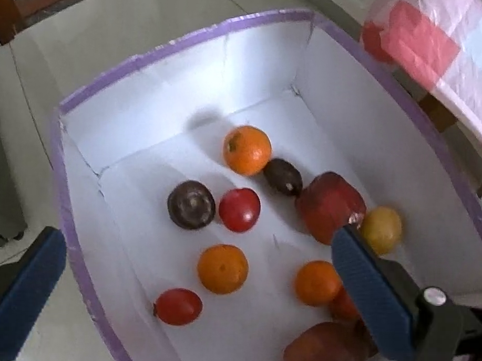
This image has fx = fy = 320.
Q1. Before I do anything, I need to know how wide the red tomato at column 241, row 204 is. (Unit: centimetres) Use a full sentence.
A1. The width across the red tomato at column 241, row 204 works out to 3.5 cm.

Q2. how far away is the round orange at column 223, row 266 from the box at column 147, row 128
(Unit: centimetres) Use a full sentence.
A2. A straight line from the box at column 147, row 128 to the round orange at column 223, row 266 would be 13.9 cm long.

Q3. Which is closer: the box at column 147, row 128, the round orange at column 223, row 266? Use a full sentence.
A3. From the camera's viewpoint, the closer of the box at column 147, row 128 and the round orange at column 223, row 266 is the round orange.

